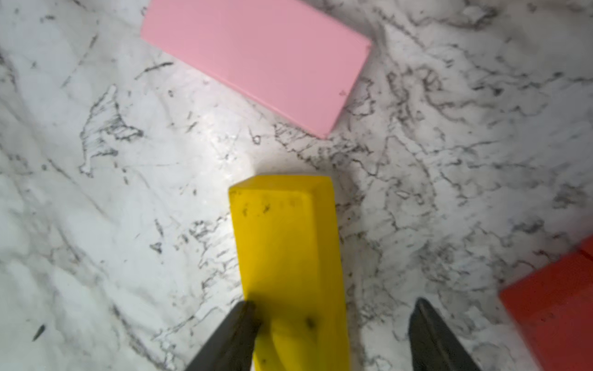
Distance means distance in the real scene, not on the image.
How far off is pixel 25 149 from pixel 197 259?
6.9 centimetres

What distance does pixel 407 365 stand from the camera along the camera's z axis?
4.55 inches

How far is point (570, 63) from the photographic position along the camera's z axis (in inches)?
3.22

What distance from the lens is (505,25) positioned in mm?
83

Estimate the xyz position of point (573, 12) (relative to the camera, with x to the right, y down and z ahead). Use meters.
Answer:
(0.084, -0.048, 0.078)

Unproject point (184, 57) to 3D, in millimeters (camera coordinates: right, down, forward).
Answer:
(-31, -34, 87)

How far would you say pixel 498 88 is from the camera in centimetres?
8.7

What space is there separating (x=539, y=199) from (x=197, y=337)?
129 mm

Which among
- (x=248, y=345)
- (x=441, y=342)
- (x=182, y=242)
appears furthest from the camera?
(x=182, y=242)

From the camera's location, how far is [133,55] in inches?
4.12

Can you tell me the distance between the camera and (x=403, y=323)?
112 mm

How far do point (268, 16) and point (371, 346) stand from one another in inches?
4.27

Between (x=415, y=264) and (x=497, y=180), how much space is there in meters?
0.038

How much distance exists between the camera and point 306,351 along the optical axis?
0.330ft

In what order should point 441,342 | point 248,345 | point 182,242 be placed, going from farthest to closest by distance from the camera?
1. point 182,242
2. point 248,345
3. point 441,342

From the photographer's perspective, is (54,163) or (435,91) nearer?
(435,91)

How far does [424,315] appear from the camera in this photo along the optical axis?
0.086 meters

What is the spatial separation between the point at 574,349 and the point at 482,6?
0.100 metres

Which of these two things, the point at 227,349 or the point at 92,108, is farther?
the point at 92,108

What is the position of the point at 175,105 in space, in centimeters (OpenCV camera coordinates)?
(-3.9, -2.5, 10.6)

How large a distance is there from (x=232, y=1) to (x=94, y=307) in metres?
0.115

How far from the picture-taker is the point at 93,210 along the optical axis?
0.121 metres

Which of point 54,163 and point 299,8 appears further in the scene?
point 54,163
